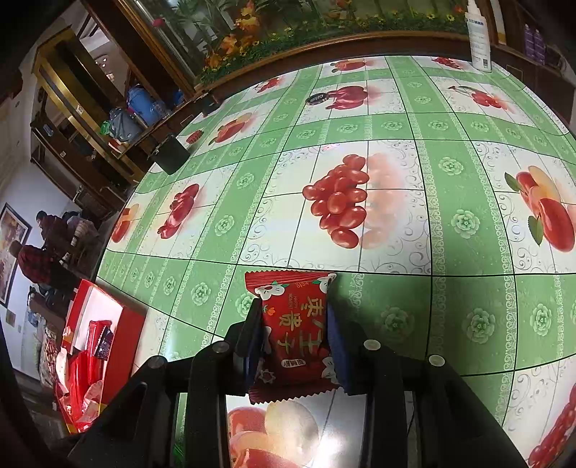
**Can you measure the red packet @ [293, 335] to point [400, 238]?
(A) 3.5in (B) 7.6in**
(A)

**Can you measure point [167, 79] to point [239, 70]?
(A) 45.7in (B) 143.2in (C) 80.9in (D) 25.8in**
(D)

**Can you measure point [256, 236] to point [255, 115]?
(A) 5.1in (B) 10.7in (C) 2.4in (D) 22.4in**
(B)

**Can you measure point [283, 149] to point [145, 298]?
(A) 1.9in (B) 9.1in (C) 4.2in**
(B)

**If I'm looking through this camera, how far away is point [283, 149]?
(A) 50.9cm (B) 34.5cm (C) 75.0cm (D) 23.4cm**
(D)

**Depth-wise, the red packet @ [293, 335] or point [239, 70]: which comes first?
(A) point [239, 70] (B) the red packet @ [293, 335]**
(B)

